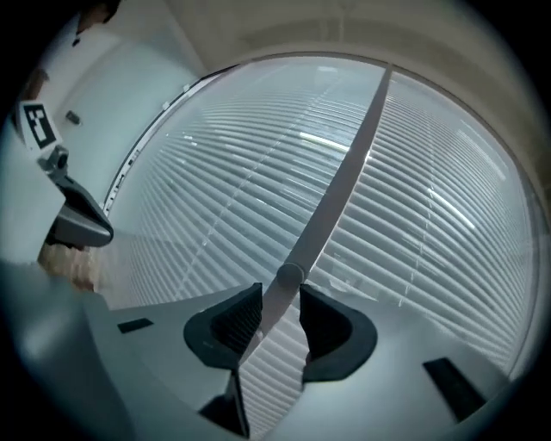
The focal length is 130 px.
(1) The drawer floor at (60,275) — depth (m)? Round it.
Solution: not in the image
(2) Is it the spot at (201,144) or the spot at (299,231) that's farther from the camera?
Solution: spot at (201,144)
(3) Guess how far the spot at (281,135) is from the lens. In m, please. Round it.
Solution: 0.26
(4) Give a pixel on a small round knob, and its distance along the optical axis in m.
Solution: (291,274), 0.15 metres
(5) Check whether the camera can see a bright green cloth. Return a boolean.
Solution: false
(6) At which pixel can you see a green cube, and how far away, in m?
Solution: no green cube in this image
